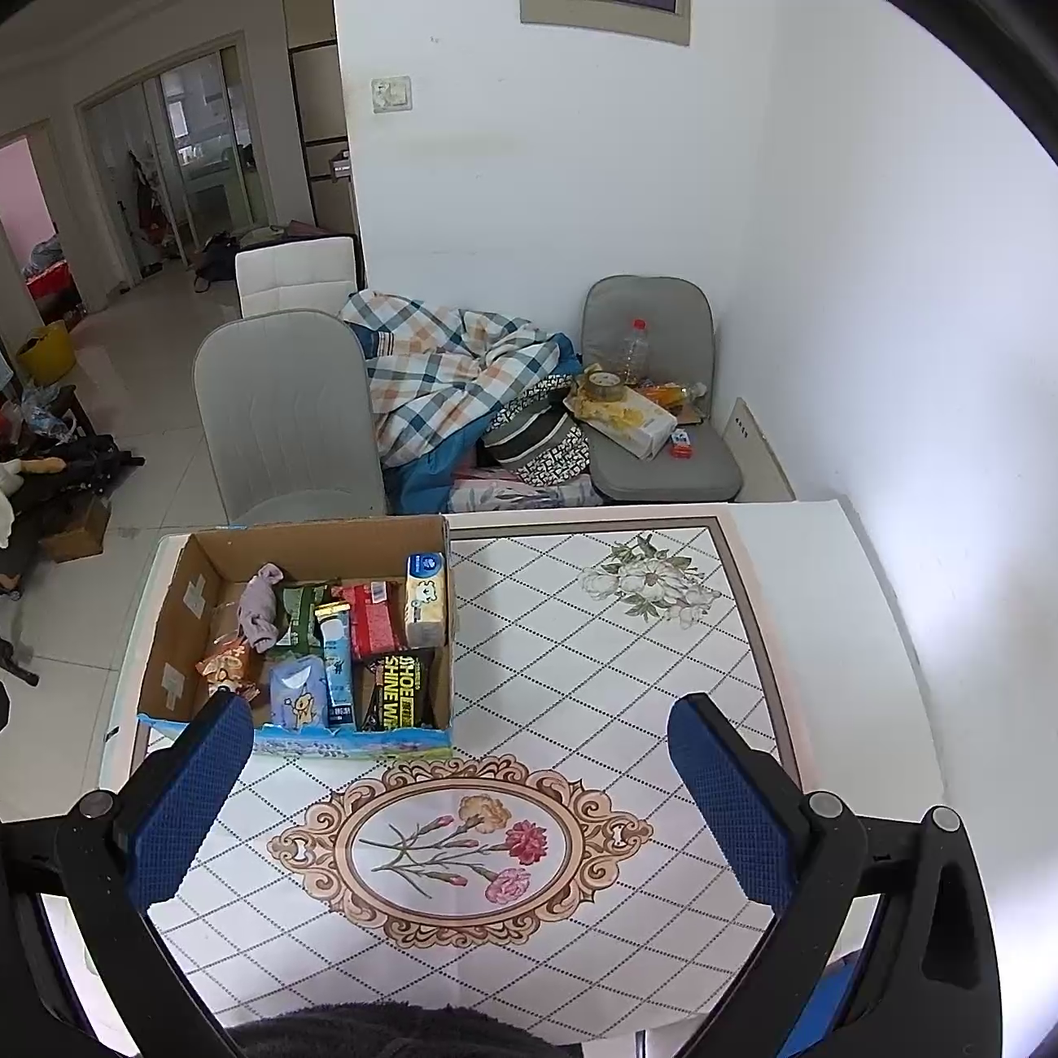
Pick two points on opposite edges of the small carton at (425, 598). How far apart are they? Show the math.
Actual span ≈ 10.6 cm
Edge pixels: (424, 647), (426, 553)
Span in pixels = √((426 - 424)² + (647 - 553)²) = 94 px
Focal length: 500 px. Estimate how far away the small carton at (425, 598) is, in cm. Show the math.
Depth = focal length × actual span / span in pixels = 500 × 10.6 / 94 = 56.4 cm
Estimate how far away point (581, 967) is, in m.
0.360
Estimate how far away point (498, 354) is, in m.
1.123
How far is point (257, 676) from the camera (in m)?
0.547
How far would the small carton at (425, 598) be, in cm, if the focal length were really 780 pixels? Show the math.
Depth = focal length × actual span / span in pixels = 780 × 10.6 / 94 = 88.0 cm
